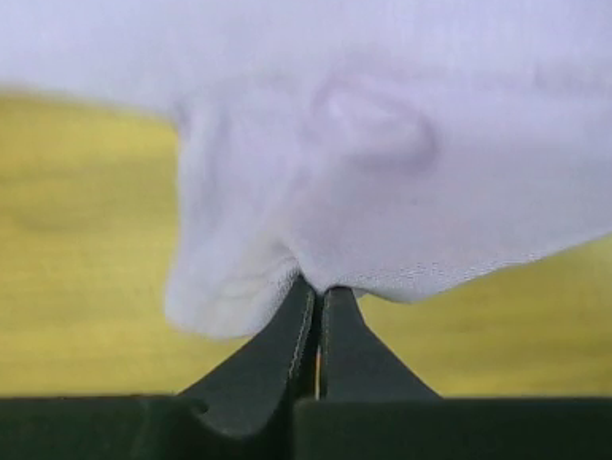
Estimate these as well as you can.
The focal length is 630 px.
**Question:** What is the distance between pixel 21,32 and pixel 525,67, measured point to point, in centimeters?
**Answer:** Approximately 22.1 centimeters.

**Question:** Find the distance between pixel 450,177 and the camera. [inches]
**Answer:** Approximately 9.8 inches.

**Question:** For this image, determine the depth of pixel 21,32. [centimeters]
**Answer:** Approximately 28.7 centimeters.

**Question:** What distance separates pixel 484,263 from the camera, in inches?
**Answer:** Approximately 10.0 inches.

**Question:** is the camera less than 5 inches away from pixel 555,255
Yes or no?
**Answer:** No.

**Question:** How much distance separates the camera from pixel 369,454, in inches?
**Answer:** Approximately 1.3 inches.

